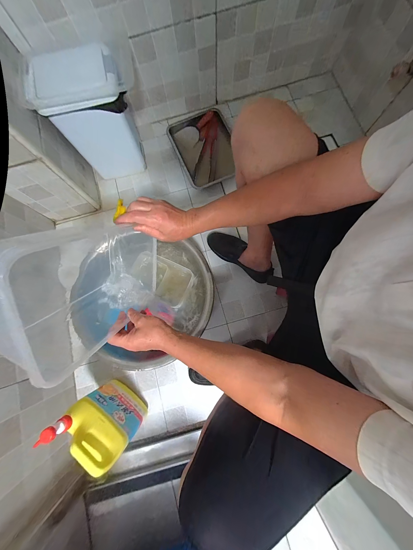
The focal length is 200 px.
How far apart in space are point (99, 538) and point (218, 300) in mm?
806

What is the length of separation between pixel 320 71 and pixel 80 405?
1.603 metres

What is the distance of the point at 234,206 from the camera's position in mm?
398

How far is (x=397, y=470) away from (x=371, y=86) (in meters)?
1.190

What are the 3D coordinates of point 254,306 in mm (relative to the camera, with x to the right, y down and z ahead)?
(183, 121, 761)

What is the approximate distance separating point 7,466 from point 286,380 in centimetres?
66.8

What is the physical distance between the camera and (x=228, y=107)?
919 millimetres

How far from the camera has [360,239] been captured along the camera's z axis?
0.863 feet

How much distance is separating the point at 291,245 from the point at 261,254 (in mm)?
197

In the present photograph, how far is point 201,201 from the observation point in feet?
2.877

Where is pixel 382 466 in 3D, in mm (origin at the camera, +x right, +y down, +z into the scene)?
(162, 177, 183)

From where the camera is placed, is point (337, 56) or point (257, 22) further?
point (337, 56)

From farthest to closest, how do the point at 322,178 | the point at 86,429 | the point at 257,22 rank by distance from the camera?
the point at 257,22, the point at 86,429, the point at 322,178

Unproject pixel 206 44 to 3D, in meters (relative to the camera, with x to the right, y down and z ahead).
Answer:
(-0.002, -0.860, 0.740)

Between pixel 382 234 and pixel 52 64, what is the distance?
879 mm

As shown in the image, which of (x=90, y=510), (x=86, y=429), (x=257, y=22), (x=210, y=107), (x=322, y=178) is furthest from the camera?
(x=210, y=107)

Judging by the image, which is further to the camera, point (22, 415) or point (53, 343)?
point (53, 343)

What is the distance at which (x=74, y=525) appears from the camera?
580mm

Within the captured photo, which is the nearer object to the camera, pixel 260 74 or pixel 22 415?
pixel 22 415

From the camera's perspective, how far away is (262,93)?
94.5 centimetres

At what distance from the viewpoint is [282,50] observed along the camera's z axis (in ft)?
2.542

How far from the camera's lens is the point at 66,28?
587 mm

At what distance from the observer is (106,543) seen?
593 mm
